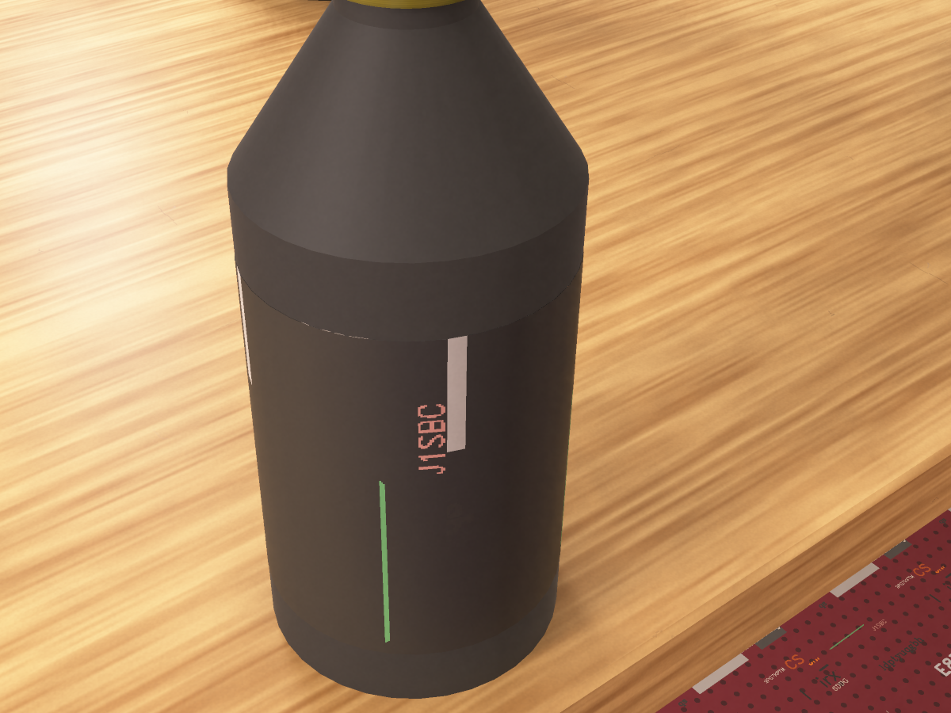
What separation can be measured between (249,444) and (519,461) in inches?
4.85

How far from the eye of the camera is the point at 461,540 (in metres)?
0.266

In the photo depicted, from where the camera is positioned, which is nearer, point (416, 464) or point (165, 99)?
point (416, 464)

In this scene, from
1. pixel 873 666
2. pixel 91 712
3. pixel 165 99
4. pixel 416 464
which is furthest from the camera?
pixel 873 666

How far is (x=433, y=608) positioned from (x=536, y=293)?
0.253 ft

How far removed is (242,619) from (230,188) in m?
0.116

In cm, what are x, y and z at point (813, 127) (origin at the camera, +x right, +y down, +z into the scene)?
(13.6, -9.2, 52.3)

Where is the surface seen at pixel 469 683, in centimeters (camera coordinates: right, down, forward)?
(-0.1, 7.4, 29.3)

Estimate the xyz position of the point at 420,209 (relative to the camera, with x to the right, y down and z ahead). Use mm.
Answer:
(-9, -25, 223)

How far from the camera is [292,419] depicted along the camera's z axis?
254 mm

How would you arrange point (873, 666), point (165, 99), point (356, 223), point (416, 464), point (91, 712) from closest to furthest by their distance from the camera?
point (356, 223) → point (416, 464) → point (91, 712) → point (165, 99) → point (873, 666)

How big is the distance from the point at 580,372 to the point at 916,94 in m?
0.250

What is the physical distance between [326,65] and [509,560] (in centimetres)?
11.1

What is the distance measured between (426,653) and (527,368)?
0.075 meters

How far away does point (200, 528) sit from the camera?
13.19 inches

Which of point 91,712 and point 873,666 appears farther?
point 873,666

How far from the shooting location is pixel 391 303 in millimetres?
229

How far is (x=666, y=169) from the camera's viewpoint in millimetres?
494

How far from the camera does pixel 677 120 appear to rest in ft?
1.727

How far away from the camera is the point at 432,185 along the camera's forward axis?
22.3 cm

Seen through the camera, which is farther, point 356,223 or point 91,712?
point 91,712

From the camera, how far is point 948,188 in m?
0.485

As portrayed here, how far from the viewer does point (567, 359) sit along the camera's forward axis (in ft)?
0.861
